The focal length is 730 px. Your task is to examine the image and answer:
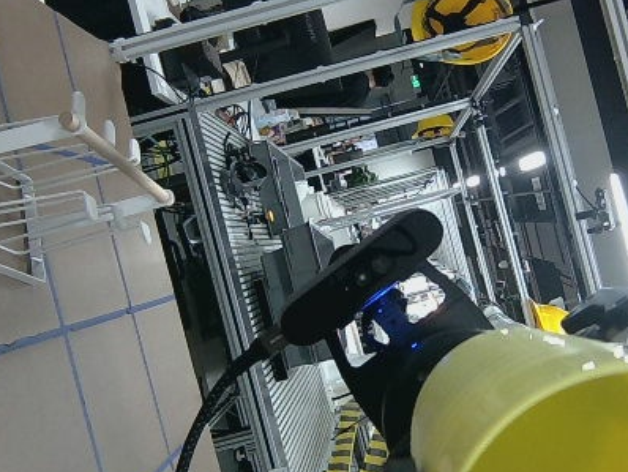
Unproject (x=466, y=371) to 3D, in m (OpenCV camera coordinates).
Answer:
(0.036, 0.032, 0.171)

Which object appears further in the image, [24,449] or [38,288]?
[38,288]

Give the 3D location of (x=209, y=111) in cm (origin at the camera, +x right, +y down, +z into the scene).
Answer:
(-28.3, -33.8, 201.2)

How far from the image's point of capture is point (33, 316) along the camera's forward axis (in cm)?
85.7

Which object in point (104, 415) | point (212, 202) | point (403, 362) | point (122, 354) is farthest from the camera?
point (212, 202)

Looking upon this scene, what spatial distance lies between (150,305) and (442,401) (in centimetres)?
112.3

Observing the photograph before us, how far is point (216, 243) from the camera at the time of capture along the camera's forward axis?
1947mm

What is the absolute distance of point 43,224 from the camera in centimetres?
88.1

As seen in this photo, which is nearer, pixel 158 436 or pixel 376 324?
pixel 376 324

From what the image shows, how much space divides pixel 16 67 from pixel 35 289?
0.31 m

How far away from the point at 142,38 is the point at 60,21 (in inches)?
9.07

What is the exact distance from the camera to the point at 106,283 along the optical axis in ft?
3.58

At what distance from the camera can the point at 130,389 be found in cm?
107.3

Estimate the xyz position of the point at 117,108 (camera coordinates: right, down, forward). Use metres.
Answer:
(-0.353, -0.230, 1.351)

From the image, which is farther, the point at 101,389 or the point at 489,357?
the point at 101,389

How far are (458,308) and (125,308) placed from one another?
89.4cm

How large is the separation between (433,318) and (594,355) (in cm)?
17.8

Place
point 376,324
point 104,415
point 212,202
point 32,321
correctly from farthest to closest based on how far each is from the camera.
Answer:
1. point 212,202
2. point 104,415
3. point 32,321
4. point 376,324

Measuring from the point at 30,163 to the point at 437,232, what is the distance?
2.452 ft

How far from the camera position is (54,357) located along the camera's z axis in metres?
0.88

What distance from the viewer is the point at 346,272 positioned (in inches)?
12.77

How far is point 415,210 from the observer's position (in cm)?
32.5

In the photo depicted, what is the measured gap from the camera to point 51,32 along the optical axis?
113.4 cm
